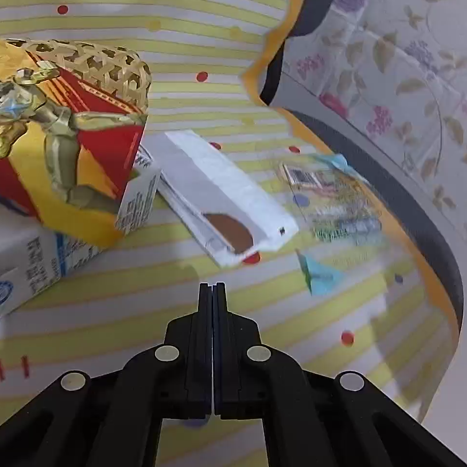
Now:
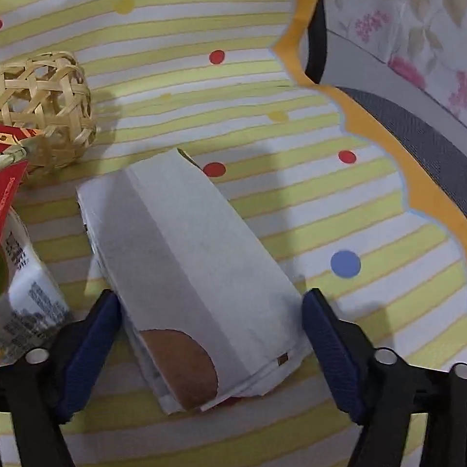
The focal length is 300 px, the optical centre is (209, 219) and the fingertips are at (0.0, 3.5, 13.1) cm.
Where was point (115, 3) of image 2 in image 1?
[148, 22]
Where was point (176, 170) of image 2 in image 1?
[197, 140]
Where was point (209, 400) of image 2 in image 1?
[249, 248]
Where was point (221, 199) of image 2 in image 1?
[229, 161]
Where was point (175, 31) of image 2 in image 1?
[180, 52]
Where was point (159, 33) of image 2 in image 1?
[170, 51]
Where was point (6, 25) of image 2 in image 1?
[69, 13]
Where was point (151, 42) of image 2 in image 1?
[161, 57]
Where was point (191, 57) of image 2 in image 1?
[184, 73]
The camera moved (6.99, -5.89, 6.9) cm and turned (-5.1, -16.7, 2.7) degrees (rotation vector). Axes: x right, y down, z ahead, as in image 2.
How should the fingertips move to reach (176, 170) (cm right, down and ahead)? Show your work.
In image 1: (197, 140)
Lens distortion: small
Corrected for the turn = (197, 140) rotated by (5.1, 16.7, -2.7) degrees = (282, 106)
Parallax in x = 282 − 176 = 106 px
Pixels from centre = 282 − 209 = 73 px
Depth = (focal length × move right − pixels from centre × move ahead) ÷ parallax = (300 × 6.99 − 73 × 6.9) ÷ 106 = (2097 − 503.7) ÷ 106 = 1593.3 ÷ 106 = 15.0 cm
Right of the camera = (x − centre x) × depth ÷ focal length = (176 − 209) × 15.0 ÷ 300 = -1.6 cm
Down from the camera = (y − centre y) × depth ÷ focal length = (170 − 219) × 15.0 ÷ 300 = -2.5 cm
From the fingertips = (right, down, depth) − fingertips = (-1.6, -2.5, 15.0) − (0.0, 3.5, 13.1) = (-1.6, -6.0, 1.9) cm
Between the fingers? no
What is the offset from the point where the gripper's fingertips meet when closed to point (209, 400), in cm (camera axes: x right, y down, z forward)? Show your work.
In image 1: (249, 248)
Lens distortion: too large to triangulate
Depth by eye ≈ 8.6 cm
Right of the camera ≈ 0.0 cm
Down from the camera ≈ 5.9 cm
From the fingertips = (right, down, depth) − fingertips = (0.0, 5.9, 8.6) − (0.0, 3.5, 13.1) = (0.0, 2.4, -4.5) cm
Between the fingers? maybe
